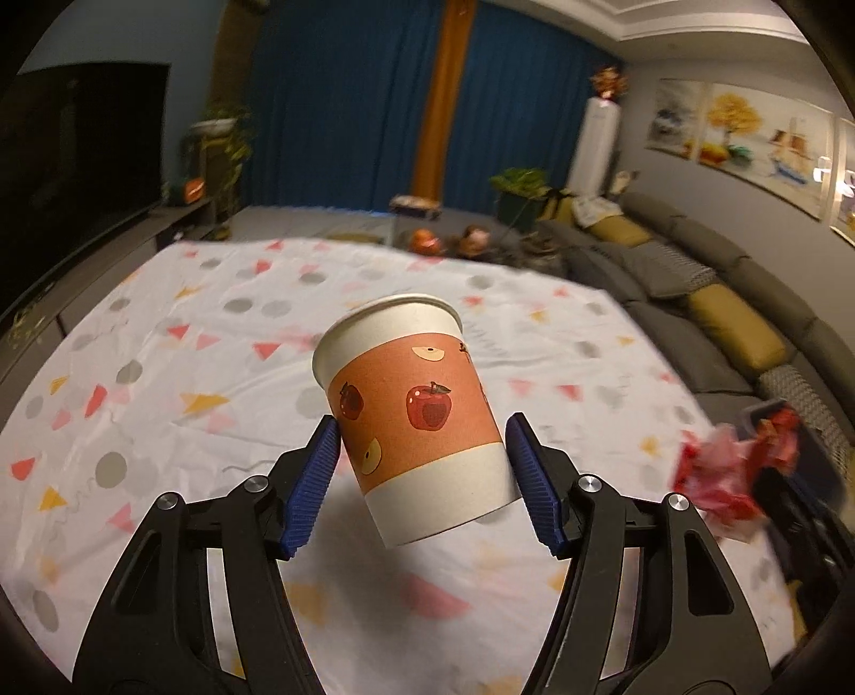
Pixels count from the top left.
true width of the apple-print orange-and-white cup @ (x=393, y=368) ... 50 mm.
